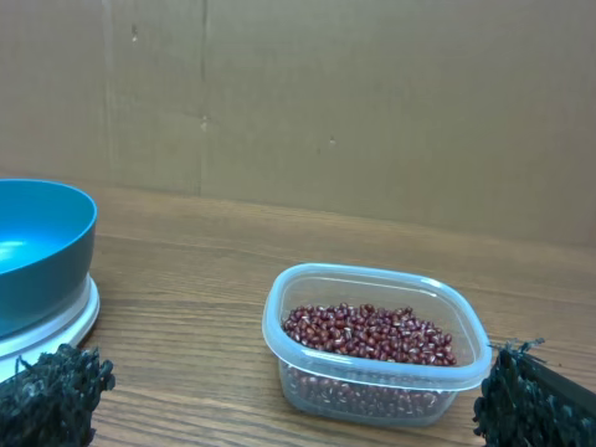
- Tell me the distance from the camera to the tub located at column 375, row 345.
[A] 19.9 cm
[B] 29.7 cm
- [B] 29.7 cm
- Tell me the distance from the camera to the surface at column 219, row 373.
[A] 64.3 cm
[B] 32.3 cm
- [B] 32.3 cm
- Tell me the distance from the camera to the brown cardboard wall located at column 400, row 113.
[A] 34.1 cm
[B] 56.2 cm
[C] 92.8 cm
- [B] 56.2 cm
